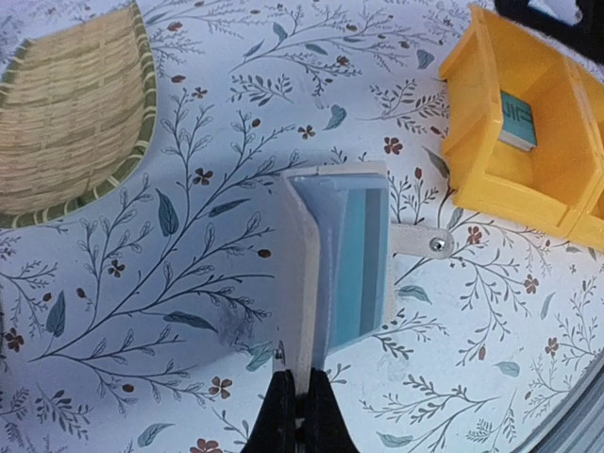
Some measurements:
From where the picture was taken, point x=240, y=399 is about 18 cm away.
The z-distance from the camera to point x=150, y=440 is 16 cm.
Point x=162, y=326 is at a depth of 18 cm.
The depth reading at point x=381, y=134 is 24 cm.
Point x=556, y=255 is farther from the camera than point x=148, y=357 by 6 cm.
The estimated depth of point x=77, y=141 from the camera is 21 cm.
